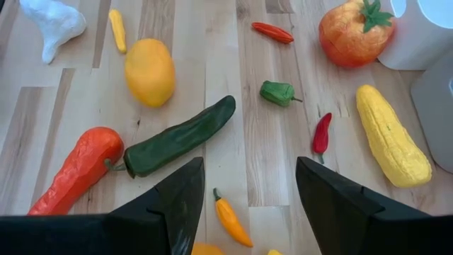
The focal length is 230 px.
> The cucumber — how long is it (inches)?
4.8 in
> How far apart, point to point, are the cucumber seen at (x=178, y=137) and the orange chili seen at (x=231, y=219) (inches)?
3.8 in
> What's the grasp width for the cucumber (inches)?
1.1 in
